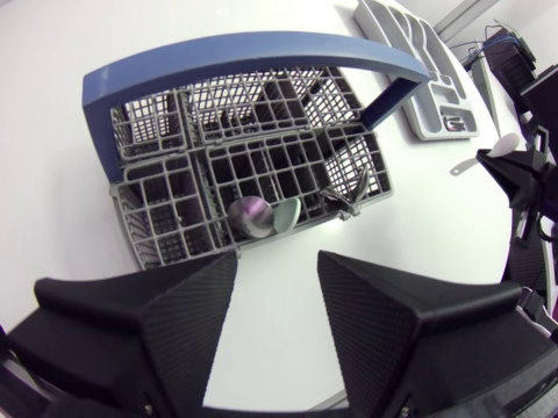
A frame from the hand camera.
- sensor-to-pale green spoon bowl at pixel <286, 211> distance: 17.7cm
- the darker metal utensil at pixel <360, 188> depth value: 19.1cm
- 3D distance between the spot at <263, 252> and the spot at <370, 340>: 23.9cm
